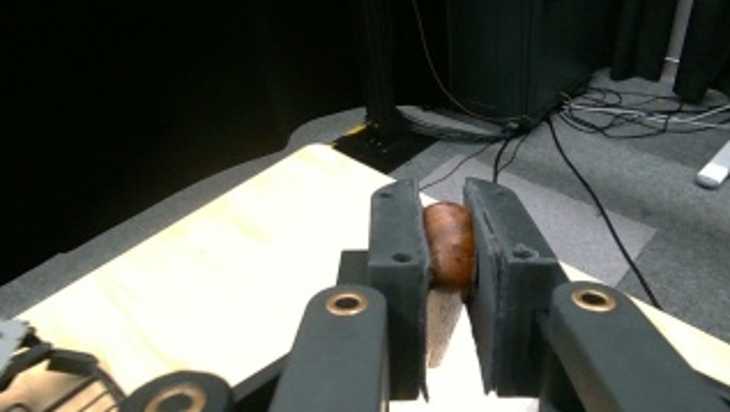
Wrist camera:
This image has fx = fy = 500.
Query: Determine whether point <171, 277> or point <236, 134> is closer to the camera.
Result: point <171, 277>
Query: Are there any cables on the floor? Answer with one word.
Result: Yes
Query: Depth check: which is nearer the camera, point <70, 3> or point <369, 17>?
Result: point <70, 3>
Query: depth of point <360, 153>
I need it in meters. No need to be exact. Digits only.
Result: 1.9
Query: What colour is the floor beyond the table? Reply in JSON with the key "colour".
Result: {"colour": "grey"}
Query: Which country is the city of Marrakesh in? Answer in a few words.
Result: Morocco, in North Africa
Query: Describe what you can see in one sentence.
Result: My dark gripper is holding a shiny reddish-brown object above a pale wooden table, with cables lying on a carpeted floor in the background.
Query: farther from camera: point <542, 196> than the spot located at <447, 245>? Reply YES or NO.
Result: YES
